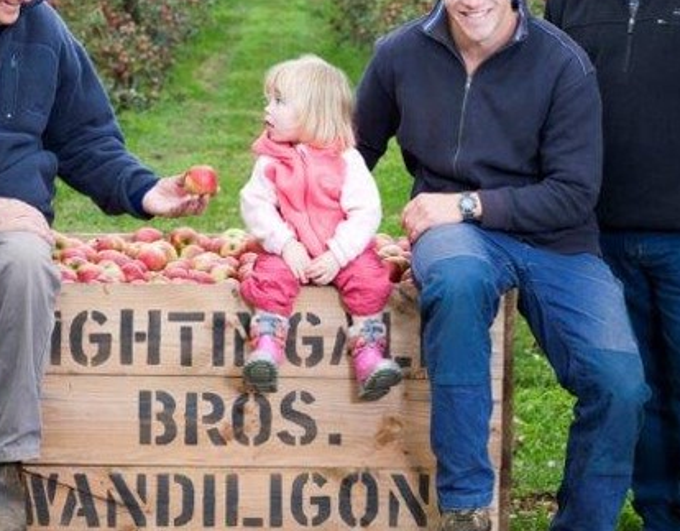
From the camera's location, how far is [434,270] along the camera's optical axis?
4578mm

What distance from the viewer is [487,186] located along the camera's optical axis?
4773 millimetres

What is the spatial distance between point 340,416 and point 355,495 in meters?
0.22

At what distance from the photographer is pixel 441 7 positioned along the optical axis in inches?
192

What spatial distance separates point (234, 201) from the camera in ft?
37.0

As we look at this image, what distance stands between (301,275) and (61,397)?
729 millimetres

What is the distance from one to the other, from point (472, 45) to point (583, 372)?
3.03 feet

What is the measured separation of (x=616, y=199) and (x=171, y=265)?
49.8 inches

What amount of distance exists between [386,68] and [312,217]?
525 millimetres

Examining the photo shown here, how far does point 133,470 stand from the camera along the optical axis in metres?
4.88

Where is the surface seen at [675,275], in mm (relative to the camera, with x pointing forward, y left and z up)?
(4995, -928, -27)

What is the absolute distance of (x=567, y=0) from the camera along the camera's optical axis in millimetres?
5129

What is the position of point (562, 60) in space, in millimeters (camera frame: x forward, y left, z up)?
(4768, -591, 545)

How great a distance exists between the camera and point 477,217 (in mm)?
4724

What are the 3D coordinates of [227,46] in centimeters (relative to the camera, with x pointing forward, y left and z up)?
(2005, 126, 245)

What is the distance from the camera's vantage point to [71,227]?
1032cm

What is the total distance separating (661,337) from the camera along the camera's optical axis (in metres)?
5.21

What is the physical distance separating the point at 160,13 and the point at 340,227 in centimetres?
1294
